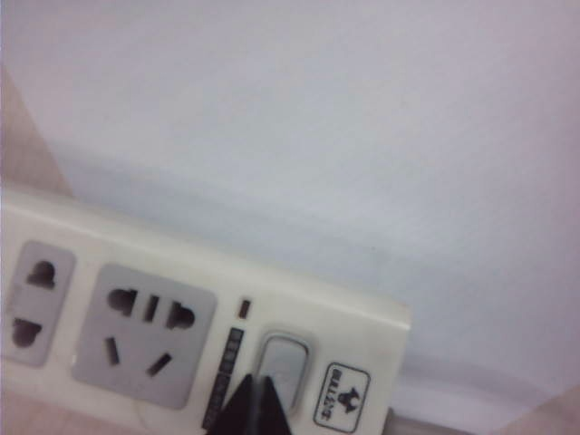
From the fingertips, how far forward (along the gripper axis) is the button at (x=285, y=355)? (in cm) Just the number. 1.8
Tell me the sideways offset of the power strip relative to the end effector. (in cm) left: 3.6
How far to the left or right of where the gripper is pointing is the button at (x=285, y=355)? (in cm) right: 0.6
